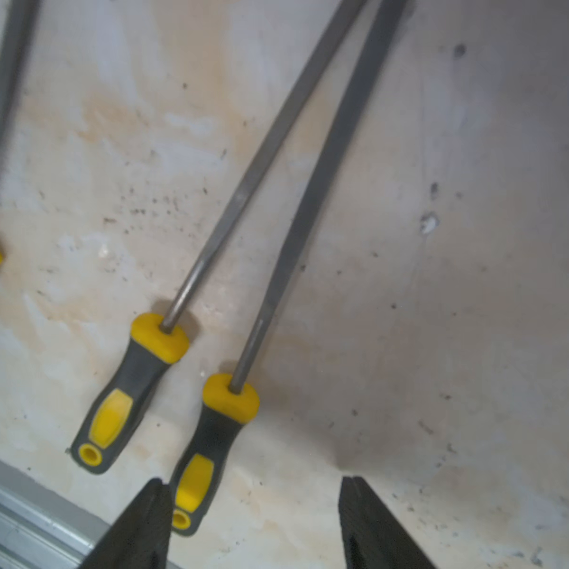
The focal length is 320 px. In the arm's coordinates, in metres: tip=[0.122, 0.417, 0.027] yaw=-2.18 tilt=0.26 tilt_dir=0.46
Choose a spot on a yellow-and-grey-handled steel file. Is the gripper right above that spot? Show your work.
Yellow-and-grey-handled steel file: at (217, 433)
Spot straight below the gripper: (268, 445)
Error right in the image ≈ -0.014 m
Error up in the image ≈ 0.011 m
Image right, in the arm's axes = (cos(yaw), sin(yaw)) = (cos(-2.18), sin(-2.18)) = (-0.572, -0.820)
Image up, in the arm's axes = (-sin(yaw), cos(yaw)) = (0.820, -0.572)
Move = error right × image right + error up × image up = -0.014 × (-0.572, -0.820) + 0.011 × (0.820, -0.572) = (0.017, 0.005) m
Target = tip + move = (0.122, 0.417) + (0.017, 0.005) = (0.139, 0.422) m
Distance to move = √(0.017² + 0.005²) = 0.018 m
Lined up (within 0.02 m)? 0.018 < 0.02, so yes
